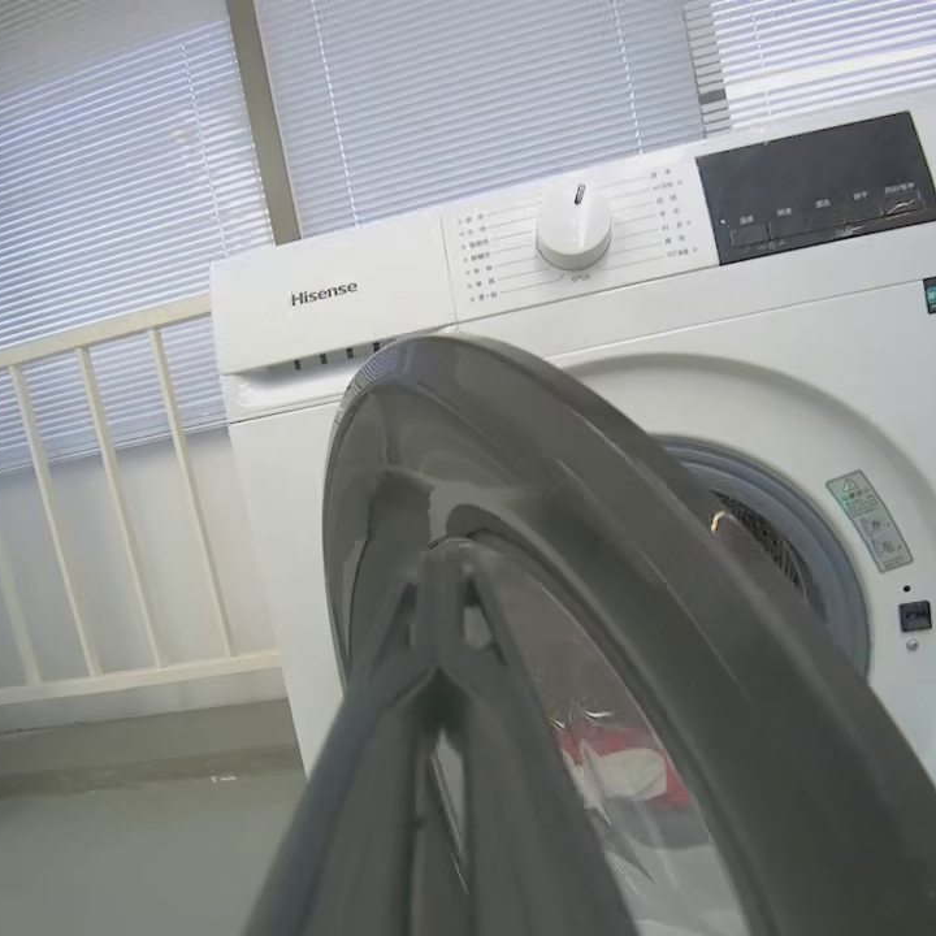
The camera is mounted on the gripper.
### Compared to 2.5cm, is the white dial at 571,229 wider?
Yep

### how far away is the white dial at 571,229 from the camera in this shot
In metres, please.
0.439m

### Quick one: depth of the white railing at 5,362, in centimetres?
110.5cm

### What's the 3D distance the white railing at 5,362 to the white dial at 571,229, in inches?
43.2in

